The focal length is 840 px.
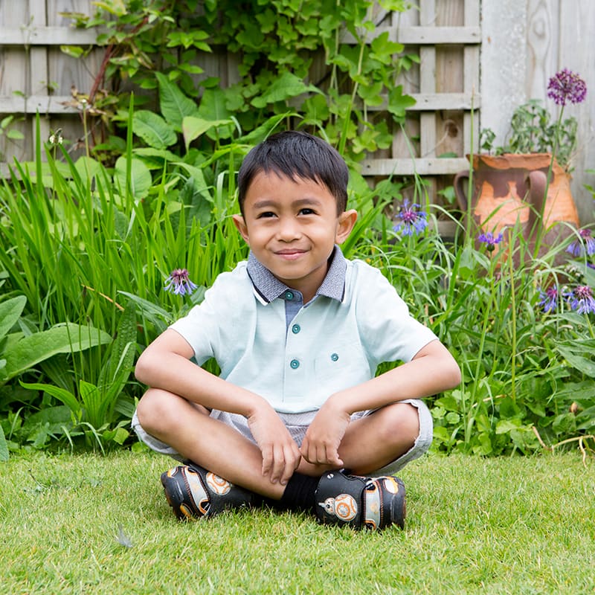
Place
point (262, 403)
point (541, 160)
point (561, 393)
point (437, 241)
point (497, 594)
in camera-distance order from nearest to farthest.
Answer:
point (497, 594)
point (262, 403)
point (561, 393)
point (437, 241)
point (541, 160)

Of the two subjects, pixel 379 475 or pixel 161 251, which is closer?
pixel 379 475

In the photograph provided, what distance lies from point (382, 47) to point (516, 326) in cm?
209

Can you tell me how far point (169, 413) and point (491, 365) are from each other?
1.45 m

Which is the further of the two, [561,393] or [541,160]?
[541,160]

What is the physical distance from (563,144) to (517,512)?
307cm

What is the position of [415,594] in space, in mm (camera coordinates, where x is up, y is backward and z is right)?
(-504, -1431, 200)

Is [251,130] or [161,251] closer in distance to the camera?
[161,251]

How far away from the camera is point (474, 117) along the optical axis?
4730 mm

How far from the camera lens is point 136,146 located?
460cm

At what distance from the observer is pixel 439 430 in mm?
2795

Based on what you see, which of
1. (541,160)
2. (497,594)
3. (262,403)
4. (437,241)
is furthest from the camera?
(541,160)

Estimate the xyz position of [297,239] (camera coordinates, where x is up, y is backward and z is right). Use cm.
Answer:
(14, -197, 0)

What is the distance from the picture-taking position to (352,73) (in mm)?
4520

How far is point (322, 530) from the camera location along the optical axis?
1.83 meters

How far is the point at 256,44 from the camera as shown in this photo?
453 cm

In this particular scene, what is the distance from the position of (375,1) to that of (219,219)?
2.14m

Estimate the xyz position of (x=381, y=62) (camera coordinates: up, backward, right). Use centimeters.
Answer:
(128, -461, 46)

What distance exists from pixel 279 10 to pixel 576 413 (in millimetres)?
2664

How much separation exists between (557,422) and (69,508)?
62.2 inches

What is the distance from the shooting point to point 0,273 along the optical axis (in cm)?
306

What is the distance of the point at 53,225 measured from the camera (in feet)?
10.7

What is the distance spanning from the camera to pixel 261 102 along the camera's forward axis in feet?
14.6
